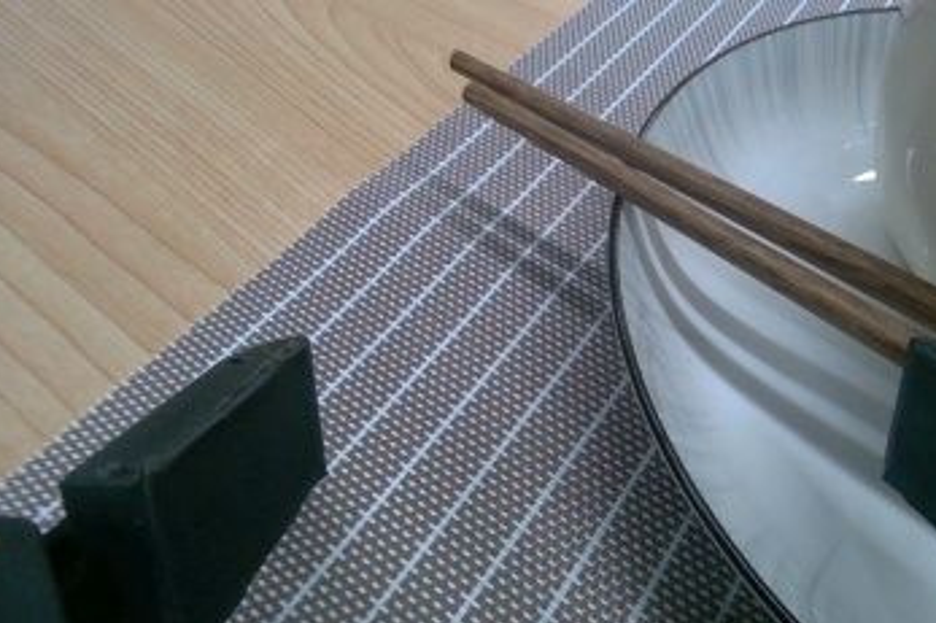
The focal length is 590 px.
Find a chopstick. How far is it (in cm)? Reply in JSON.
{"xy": [594, 146], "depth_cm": 12.1}
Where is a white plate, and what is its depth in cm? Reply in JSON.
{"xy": [767, 395], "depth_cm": 11.9}
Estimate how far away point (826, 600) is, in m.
0.09
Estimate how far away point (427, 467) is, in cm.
11.8
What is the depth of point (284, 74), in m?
0.19
